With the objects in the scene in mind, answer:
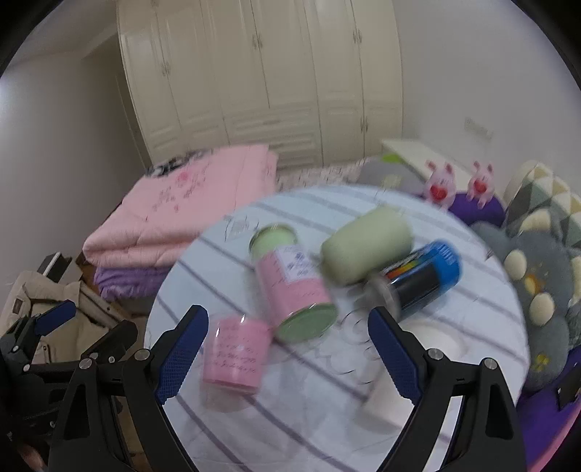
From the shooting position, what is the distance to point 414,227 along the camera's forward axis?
13.28 inches

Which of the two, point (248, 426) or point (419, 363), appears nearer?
point (419, 363)

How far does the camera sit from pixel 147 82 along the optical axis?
4.104 feet

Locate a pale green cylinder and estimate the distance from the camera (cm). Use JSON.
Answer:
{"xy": [367, 251], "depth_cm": 24.7}

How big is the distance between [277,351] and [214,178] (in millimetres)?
969

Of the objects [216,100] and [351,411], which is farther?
[216,100]

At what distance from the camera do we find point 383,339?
0.310 ft

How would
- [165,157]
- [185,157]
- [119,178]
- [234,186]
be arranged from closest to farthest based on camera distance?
[234,186]
[185,157]
[165,157]
[119,178]

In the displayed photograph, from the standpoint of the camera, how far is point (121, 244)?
786 mm

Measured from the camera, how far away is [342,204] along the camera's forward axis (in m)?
0.41

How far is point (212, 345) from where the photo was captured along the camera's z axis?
0.606ft

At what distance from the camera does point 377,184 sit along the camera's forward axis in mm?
1081

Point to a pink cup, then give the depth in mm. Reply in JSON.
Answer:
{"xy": [235, 354], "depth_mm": 174}

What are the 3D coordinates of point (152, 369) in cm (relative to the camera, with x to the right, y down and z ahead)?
(-5.1, 4.6, 6.4)

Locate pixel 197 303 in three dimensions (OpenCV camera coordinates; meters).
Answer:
(-0.123, 0.074, 0.284)

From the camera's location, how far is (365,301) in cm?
25.5

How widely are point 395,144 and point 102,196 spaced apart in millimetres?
3334

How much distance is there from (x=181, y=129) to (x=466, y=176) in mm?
2199

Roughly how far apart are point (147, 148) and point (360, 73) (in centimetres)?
203.2

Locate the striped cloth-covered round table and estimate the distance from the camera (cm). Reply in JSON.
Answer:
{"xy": [312, 392], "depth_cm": 18.5}
